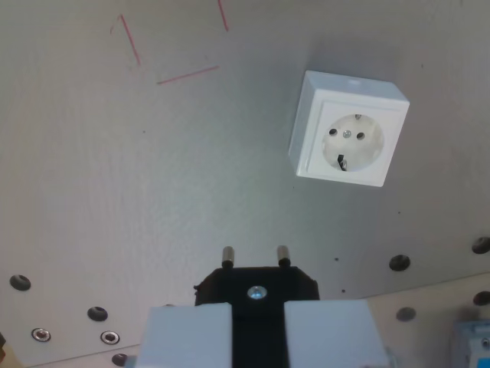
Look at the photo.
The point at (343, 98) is 5 centimeters above the table.
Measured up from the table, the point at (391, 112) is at 5 centimeters.
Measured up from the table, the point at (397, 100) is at 5 centimeters.
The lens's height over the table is 33 centimeters.
